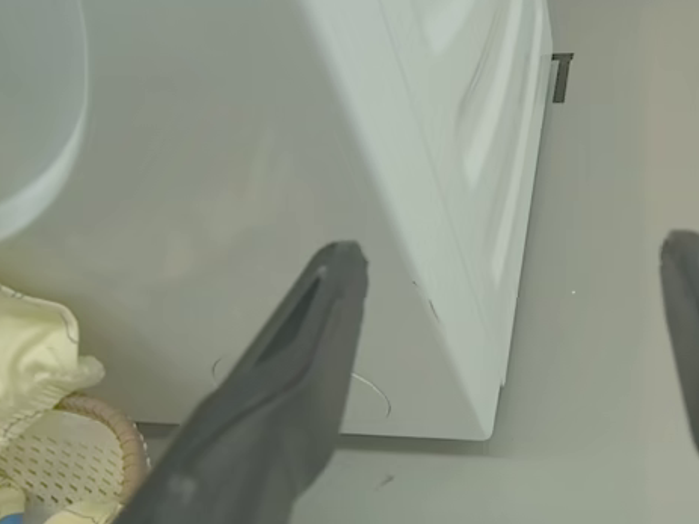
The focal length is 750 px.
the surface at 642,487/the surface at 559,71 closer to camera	the surface at 642,487
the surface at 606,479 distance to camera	46.9 cm
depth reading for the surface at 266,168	31.7 cm
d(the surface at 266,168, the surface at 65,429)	25.1 cm
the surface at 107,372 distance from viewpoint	52.6 cm
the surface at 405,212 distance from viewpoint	33.1 cm
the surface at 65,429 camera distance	48.8 cm
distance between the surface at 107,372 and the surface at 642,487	34.6 cm
